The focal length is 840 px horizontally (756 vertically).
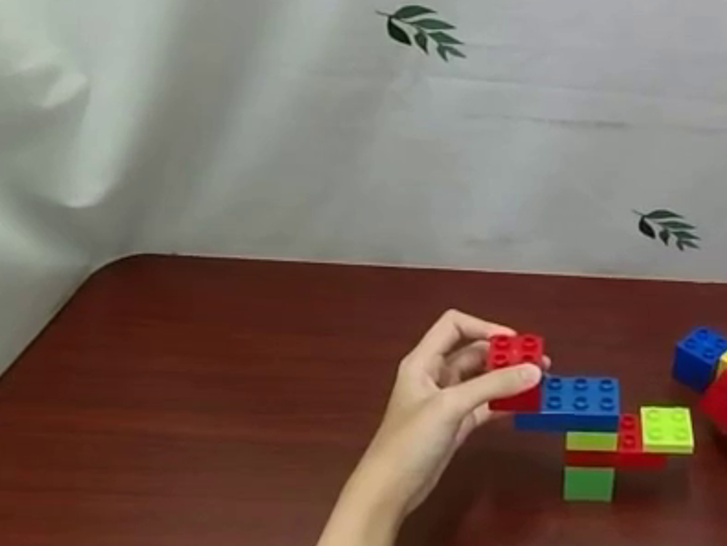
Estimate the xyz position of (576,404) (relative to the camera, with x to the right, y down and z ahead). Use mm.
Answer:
(128, 89, 512)

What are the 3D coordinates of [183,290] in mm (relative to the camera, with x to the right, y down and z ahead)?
(-154, 14, 820)

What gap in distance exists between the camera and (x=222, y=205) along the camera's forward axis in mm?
773

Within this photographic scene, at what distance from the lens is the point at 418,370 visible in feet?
1.668

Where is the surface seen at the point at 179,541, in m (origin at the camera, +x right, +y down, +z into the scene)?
(-0.108, 0.183, 0.596)

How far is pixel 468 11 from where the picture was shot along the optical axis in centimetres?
58.2

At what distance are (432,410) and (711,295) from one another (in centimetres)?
32.1

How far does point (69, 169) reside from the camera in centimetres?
72.8

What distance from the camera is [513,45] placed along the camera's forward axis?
1.945 feet

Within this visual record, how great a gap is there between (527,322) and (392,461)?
0.257m

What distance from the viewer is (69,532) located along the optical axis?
0.612m

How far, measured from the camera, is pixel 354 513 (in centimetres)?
47.0

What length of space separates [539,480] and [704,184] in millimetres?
287

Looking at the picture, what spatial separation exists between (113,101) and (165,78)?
0.045 metres

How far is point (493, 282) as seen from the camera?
709mm

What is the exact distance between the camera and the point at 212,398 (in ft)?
2.271
